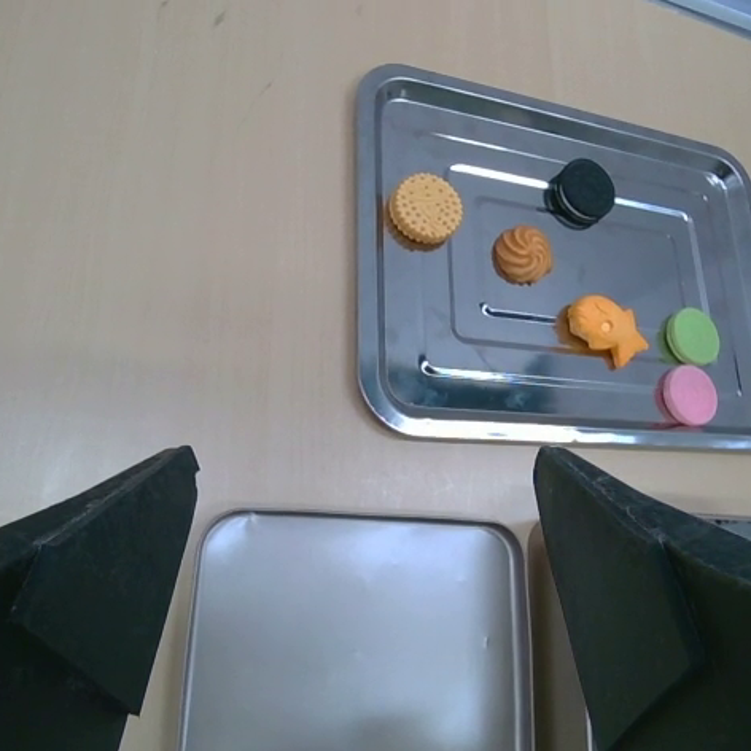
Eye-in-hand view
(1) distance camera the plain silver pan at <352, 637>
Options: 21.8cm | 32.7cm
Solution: 32.7cm
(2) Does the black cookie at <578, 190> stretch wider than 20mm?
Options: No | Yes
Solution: Yes
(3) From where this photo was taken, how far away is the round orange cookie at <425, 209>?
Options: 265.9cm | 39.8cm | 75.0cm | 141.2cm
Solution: 39.8cm
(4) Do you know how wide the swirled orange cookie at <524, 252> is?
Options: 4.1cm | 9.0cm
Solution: 4.1cm
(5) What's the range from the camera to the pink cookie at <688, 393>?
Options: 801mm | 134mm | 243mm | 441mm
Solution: 441mm
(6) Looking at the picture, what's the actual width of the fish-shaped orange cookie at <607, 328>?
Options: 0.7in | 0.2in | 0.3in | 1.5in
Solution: 1.5in
